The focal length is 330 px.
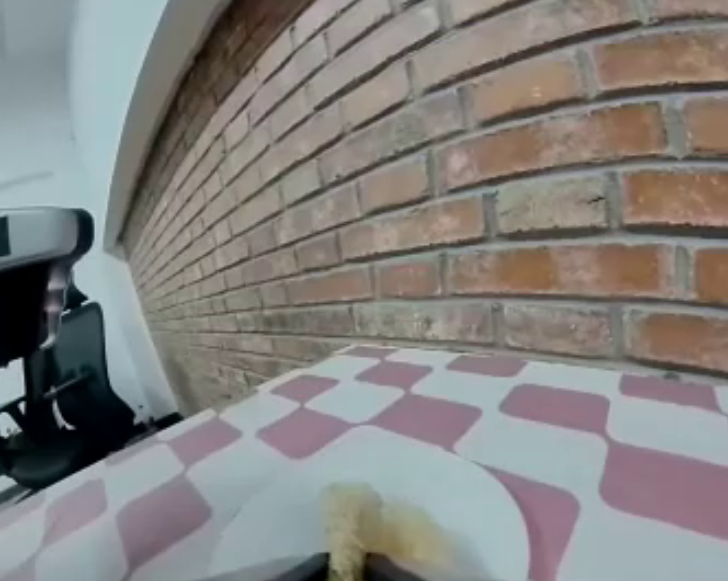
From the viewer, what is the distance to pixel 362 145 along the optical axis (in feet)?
1.53

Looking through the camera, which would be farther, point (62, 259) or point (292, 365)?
point (292, 365)

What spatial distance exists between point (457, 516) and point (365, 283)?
399 mm

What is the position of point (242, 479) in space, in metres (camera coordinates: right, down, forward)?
(-0.093, 0.137, 0.208)

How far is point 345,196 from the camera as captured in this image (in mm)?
507

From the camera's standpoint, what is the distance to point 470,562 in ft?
0.35

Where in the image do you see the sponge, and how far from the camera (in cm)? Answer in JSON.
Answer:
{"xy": [354, 522], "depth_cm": 9.5}

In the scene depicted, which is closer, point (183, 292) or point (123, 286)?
point (183, 292)

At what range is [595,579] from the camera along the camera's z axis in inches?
3.35

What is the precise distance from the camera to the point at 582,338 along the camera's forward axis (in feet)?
0.99

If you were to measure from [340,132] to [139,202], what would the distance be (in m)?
1.44

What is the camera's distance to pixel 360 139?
465 mm

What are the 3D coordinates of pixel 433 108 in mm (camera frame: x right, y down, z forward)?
(78, -211, 380)

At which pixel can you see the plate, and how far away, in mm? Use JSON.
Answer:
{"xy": [465, 505], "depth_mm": 142}

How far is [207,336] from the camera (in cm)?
115.7

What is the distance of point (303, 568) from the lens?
7.5 cm

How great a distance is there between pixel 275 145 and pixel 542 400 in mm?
590

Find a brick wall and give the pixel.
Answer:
[696, 121]

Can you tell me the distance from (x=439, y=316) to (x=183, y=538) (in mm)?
370
